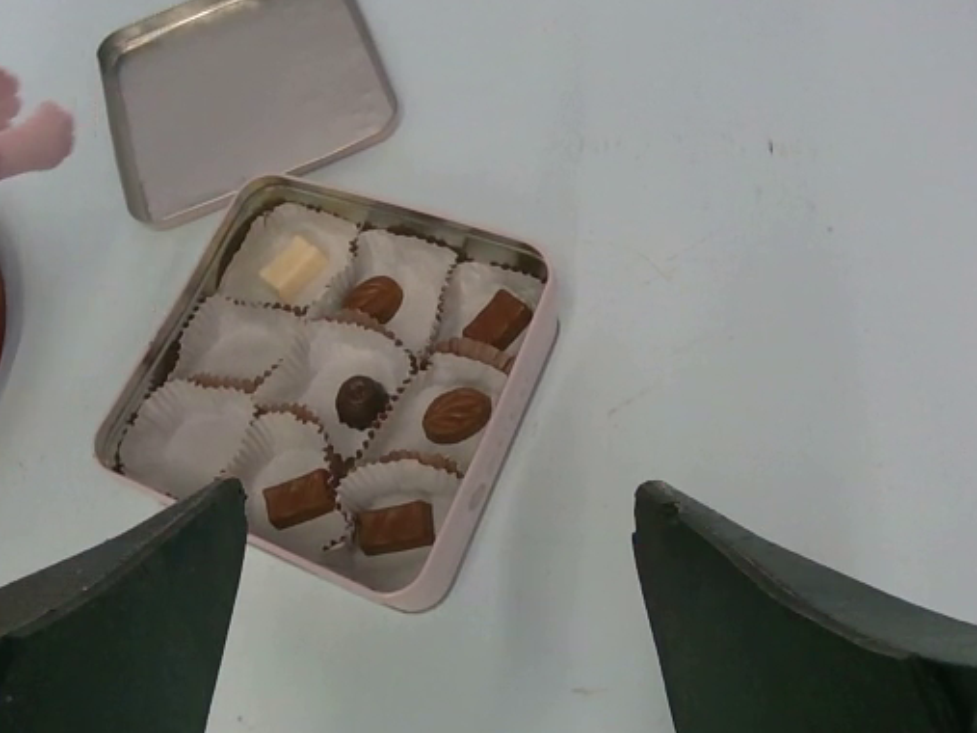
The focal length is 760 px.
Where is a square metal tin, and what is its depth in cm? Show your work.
Pixel: (255, 78)
Edge pixels: (113, 142), (368, 36)
Span in pixels = sqrt((368 - 113)**2 + (142 - 36)**2) = 276 px
Real span ~ 18.6 cm
Distance = focal length * real span / span in pixels = 760 * 18.6 / 276 = 51.2 cm
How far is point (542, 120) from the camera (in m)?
0.453
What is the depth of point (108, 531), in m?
0.404
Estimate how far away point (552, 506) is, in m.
0.367
